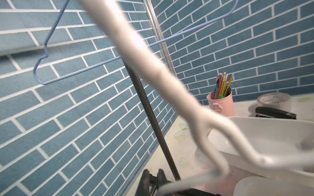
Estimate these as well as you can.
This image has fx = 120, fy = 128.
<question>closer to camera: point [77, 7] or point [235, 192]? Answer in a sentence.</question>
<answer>In the comparison between point [77, 7] and point [235, 192], the closer to the camera is point [235, 192].</answer>
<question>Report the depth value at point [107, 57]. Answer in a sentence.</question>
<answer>The depth of point [107, 57] is 45 cm.</answer>
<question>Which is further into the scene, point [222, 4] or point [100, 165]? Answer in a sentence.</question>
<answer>Measured from the camera, the farther of point [222, 4] and point [100, 165] is point [222, 4].</answer>
